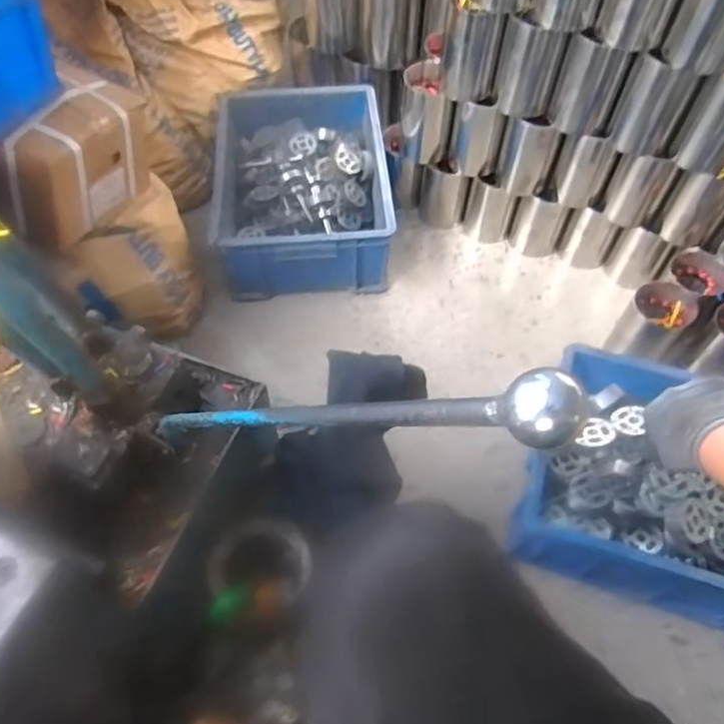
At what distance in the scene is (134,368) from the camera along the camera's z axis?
1.914 feet

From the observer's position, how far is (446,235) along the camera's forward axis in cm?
116.4

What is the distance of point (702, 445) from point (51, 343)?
1.918ft

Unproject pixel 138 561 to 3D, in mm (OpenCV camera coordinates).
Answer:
(-223, 200, 565)

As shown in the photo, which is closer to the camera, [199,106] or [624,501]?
[624,501]

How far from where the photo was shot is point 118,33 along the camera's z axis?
1.135 m

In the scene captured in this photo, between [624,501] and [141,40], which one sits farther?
[141,40]

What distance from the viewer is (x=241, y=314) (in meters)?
1.064

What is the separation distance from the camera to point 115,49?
1125 mm

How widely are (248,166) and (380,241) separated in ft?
1.137

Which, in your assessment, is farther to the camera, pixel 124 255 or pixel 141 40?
pixel 141 40

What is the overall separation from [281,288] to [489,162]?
41.0 centimetres

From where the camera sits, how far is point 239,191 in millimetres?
1161

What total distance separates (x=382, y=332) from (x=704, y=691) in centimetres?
68.1

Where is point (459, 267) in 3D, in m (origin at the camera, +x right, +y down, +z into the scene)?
(0.176, -0.167, 1.134)

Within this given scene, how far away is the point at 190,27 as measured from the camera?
1.135m

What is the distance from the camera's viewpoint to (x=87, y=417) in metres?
0.547

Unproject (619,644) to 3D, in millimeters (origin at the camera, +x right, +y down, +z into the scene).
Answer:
(329, 365, 748)

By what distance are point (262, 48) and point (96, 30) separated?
0.981ft

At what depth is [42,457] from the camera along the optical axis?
0.524 meters

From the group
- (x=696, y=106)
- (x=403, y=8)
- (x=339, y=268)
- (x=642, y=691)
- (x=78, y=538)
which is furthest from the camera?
(x=403, y=8)

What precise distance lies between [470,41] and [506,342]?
17.69 inches

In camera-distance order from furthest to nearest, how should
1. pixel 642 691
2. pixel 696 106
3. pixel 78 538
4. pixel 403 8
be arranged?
pixel 403 8 → pixel 696 106 → pixel 642 691 → pixel 78 538
